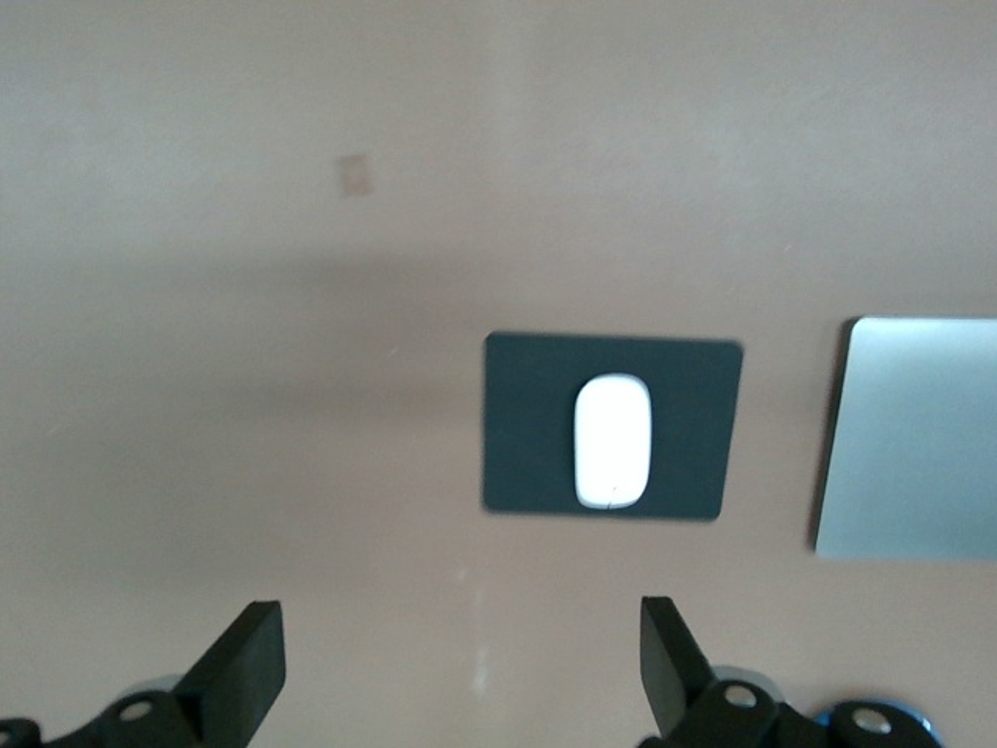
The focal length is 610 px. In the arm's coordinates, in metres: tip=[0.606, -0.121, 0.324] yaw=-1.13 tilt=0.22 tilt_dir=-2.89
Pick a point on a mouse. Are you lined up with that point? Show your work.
Mouse: pixel (614, 401)
Where the gripper would land: (506, 332)
Gap right in the image ≈ 0.087 m
Gap up in the image ≈ -0.055 m
Image right, in the arm's axes = (cos(yaw), sin(yaw)) = (cos(-1.13), sin(-1.13)) = (0.427, -0.904)
Image up, in the arm's axes = (-sin(yaw), cos(yaw)) = (0.904, 0.427)
Move = gap right × image right + gap up × image up = 0.087 × (0.427, -0.904) + (-0.055) × (0.904, 0.427) = (-0.013, -0.102) m
Target = tip + move = (0.606, -0.121) + (-0.013, -0.102) = (0.593, -0.223) m
Length of the move = √((-0.013)² + (-0.102)²) = 0.103 m
Lined up (within 0.02 m)? 0.103 ≥ 0.02, so no
